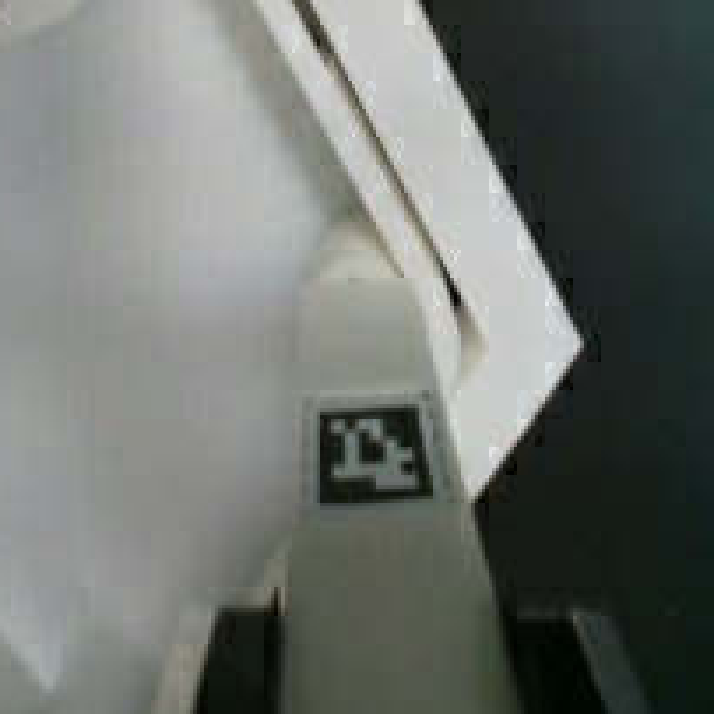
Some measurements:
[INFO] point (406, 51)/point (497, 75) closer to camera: Point (406, 51).
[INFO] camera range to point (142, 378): 7 inches.
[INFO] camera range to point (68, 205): 7 inches.
